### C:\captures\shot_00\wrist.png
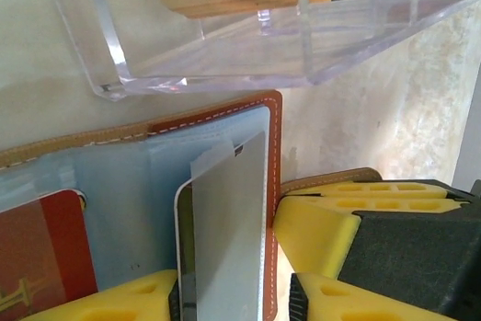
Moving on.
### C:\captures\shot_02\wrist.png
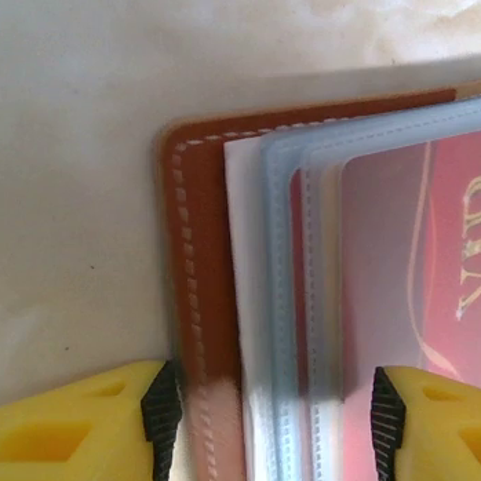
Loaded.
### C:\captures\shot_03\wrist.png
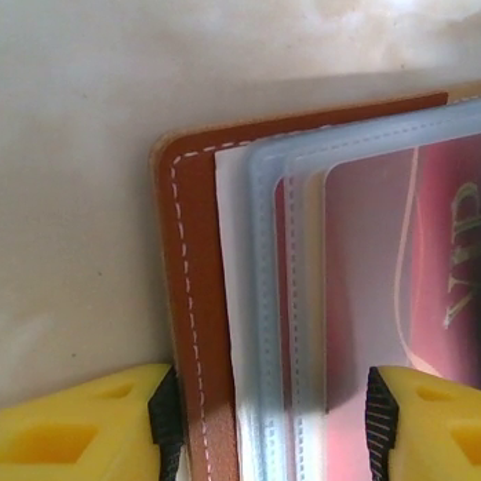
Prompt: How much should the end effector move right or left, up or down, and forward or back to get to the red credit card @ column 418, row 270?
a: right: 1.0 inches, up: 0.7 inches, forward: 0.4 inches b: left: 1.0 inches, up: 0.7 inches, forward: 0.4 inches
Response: a

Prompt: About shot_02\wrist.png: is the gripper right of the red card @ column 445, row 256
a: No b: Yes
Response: a

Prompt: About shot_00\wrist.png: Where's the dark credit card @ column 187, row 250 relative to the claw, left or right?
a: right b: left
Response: b

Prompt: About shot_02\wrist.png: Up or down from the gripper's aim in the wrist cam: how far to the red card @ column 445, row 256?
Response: Up: 0.6 inches.

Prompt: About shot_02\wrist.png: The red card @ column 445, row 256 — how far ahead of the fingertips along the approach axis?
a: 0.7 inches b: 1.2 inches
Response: a

